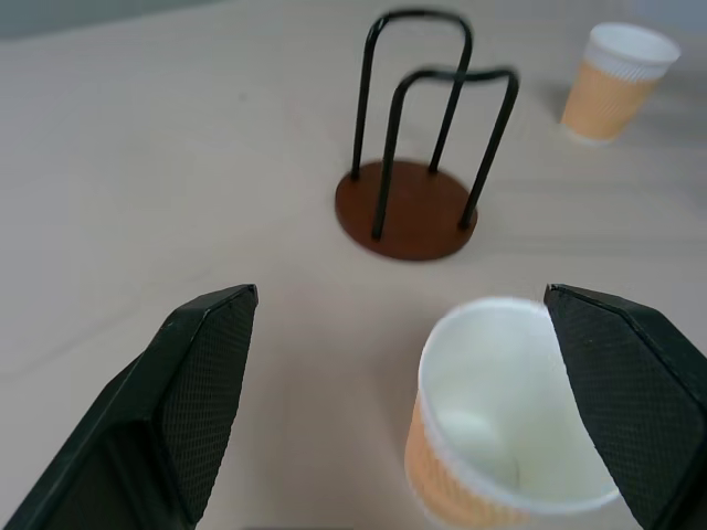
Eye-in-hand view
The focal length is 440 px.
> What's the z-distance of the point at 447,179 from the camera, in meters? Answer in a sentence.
The camera is 0.341 meters from the point at 447,179.
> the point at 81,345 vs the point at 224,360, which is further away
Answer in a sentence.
The point at 81,345 sits farther back.
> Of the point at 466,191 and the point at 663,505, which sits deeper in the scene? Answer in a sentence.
I'd go with the point at 466,191.
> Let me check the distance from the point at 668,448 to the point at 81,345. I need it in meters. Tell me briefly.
Straight line: 0.274 meters.
